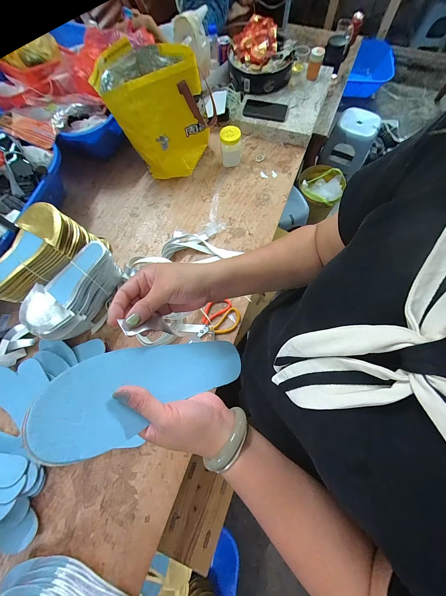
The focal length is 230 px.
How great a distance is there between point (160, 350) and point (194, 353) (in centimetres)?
4.6

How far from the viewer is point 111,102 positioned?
2.160 feet

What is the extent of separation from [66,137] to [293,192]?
972 mm

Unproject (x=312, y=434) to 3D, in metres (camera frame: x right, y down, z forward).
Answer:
(0.069, 0.104, 0.177)

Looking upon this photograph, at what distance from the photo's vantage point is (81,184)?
2.850ft

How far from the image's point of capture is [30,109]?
74.5cm

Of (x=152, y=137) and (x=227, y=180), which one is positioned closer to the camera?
(x=152, y=137)

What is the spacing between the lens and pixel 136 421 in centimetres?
24.0

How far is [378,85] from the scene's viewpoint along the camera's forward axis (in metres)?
1.834

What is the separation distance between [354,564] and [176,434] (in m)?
0.196

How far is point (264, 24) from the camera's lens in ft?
2.897

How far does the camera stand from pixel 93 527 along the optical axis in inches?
21.78

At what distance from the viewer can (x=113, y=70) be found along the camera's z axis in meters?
0.709

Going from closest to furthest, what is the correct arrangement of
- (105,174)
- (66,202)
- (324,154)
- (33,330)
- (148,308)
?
(148,308)
(33,330)
(66,202)
(105,174)
(324,154)

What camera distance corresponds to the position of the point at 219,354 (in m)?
0.330

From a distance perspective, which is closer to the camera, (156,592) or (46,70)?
(46,70)

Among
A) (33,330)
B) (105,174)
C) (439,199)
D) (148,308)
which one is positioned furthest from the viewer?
(105,174)

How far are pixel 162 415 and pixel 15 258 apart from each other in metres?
0.643

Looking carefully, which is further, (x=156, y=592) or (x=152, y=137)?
(x=156, y=592)

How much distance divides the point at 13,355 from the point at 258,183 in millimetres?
963

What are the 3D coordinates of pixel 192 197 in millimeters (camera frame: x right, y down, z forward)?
(-113, -366, 844)

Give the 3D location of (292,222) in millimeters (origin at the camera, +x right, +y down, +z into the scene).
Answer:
(388, -423, 1295)

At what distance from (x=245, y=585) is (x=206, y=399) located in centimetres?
153.1
